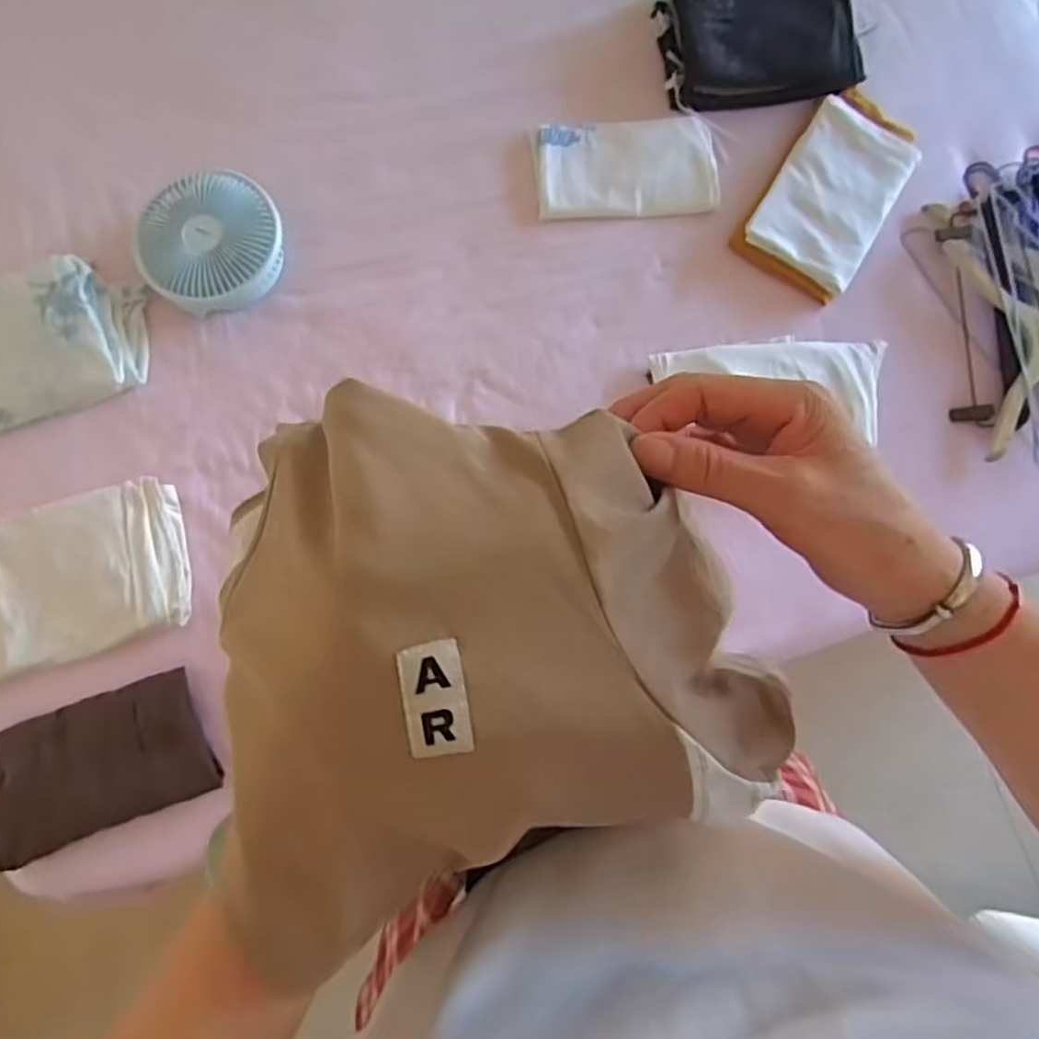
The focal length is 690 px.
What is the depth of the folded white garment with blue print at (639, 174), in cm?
94.9
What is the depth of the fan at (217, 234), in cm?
89.9
